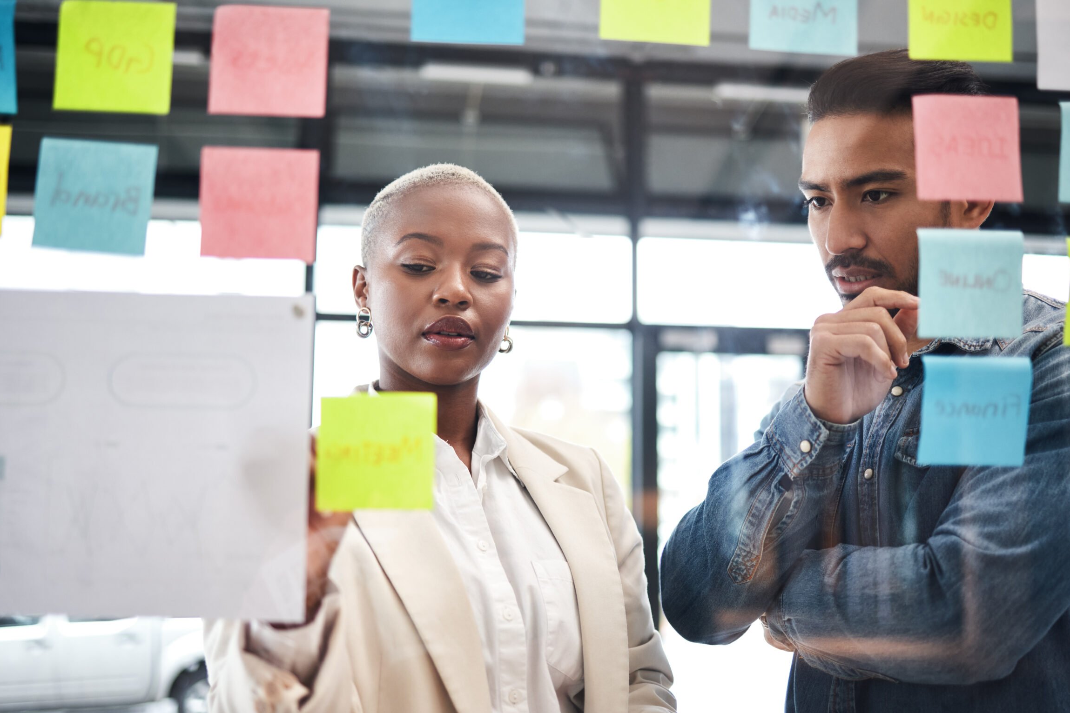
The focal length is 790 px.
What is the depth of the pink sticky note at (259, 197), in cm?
71.3
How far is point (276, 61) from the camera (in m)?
0.733
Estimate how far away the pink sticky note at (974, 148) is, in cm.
77.1
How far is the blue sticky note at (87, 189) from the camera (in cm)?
72.3
